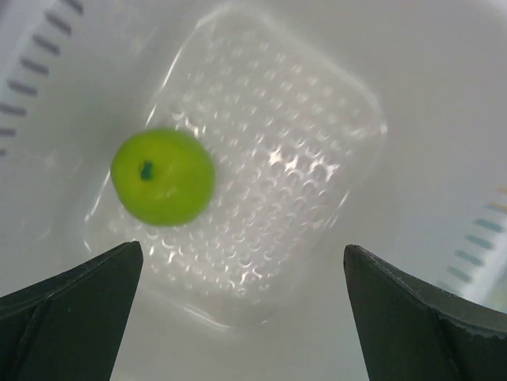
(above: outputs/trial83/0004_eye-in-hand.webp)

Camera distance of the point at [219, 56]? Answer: 309 mm
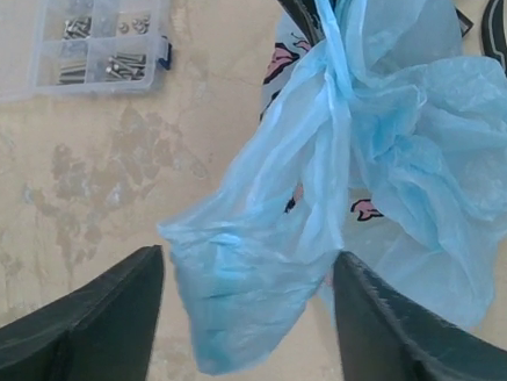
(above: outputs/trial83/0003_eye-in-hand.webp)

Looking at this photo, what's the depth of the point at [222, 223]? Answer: 152 mm
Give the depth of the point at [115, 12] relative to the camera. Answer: 523 mm
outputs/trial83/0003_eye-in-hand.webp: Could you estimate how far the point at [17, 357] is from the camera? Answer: 74 mm
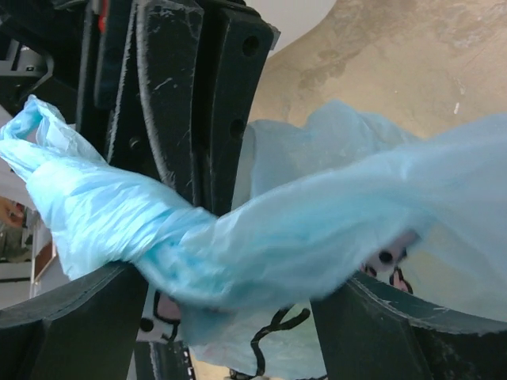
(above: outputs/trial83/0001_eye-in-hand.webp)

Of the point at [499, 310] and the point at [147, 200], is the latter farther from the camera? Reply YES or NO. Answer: NO
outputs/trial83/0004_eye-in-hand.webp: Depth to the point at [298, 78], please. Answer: 320 mm
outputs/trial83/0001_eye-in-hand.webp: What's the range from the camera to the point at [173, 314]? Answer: 134 mm
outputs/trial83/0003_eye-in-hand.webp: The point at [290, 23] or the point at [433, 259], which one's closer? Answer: the point at [433, 259]
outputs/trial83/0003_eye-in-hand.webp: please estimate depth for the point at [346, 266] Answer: 132 mm
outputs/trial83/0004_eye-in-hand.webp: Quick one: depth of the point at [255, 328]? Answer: 352 mm
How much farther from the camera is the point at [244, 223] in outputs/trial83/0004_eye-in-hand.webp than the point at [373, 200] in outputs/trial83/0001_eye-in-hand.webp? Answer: 221 mm
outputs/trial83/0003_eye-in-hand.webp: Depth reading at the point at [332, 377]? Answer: 409 mm
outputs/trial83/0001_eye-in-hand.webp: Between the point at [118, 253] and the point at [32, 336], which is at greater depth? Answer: the point at [118, 253]
